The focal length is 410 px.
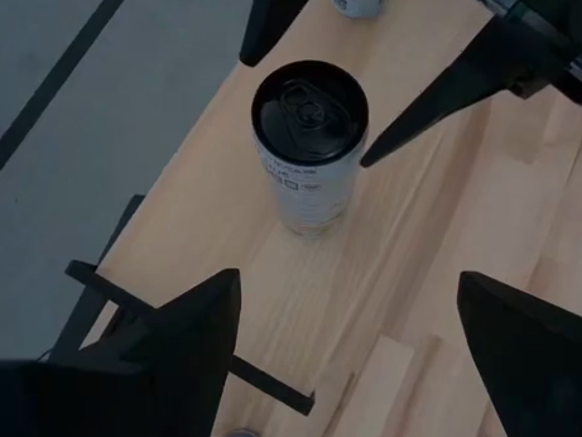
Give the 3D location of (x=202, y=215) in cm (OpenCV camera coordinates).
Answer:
(-7.2, -0.3, 34.4)

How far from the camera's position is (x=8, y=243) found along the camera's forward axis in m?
1.379

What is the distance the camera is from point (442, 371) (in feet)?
1.420

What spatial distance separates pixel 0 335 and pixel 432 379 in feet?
4.475

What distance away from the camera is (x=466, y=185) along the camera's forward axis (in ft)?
1.594

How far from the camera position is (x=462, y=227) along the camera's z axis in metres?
0.472

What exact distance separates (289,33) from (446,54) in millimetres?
147

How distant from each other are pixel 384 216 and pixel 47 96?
1.565 metres

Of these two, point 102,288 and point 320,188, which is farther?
point 102,288

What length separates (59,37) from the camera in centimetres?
157.6

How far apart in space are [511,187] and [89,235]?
4.193 ft

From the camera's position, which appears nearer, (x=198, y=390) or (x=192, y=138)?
(x=198, y=390)

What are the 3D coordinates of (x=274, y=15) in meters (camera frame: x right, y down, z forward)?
(-0.007, -0.090, 0.182)

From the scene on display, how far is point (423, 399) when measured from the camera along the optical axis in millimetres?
427

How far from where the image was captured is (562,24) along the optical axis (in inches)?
5.19

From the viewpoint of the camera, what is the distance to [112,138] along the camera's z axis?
1450 millimetres

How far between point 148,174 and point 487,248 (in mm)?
1188

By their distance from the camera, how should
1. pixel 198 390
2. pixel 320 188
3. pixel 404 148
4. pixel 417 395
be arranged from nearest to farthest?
pixel 198 390 → pixel 320 188 → pixel 404 148 → pixel 417 395

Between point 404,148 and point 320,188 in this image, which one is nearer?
point 320,188

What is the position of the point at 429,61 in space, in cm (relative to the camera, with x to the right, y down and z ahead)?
(12.9, -14.5, 36.9)

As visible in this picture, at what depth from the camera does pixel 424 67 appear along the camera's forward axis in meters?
0.367

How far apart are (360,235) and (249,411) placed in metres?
0.241

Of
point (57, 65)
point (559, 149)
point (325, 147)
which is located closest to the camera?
point (325, 147)
